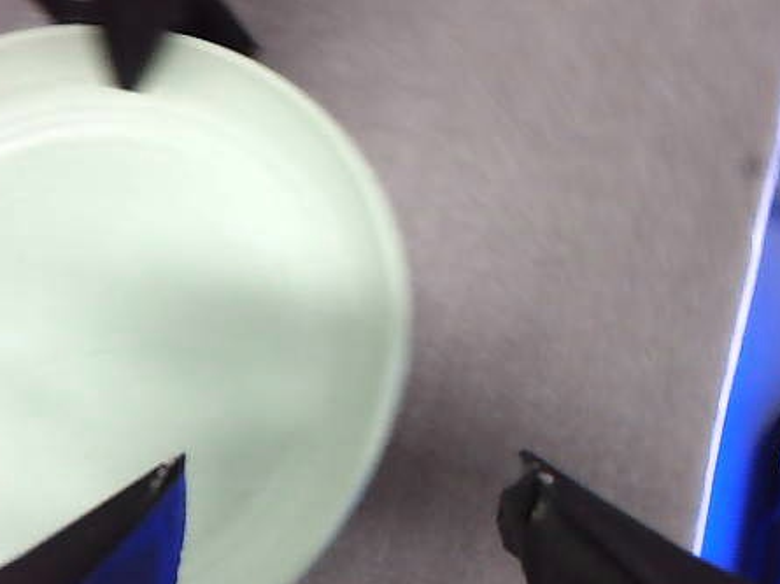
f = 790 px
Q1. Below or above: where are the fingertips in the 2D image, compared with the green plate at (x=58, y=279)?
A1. below

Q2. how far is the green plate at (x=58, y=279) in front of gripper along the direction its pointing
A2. 13.0 cm

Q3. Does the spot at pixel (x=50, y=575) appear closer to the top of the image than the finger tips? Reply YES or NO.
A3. NO

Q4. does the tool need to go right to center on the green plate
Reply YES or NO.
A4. NO

